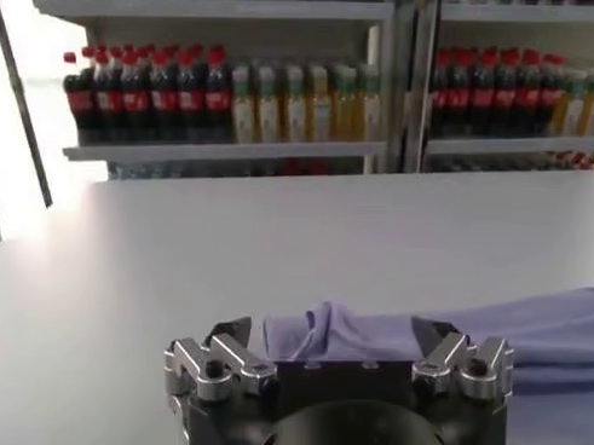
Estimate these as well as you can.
What's the range from the camera to the spot at pixel (576, 341)?
approx. 0.28 m

What's the range from the camera to the spot at pixel (246, 44)?
approx. 1.34 m

What's the range from the camera to the spot at pixel (259, 59)?
approx. 1.27 m

What's the range from the camera to the spot at pixel (276, 292)?
approx. 0.35 m

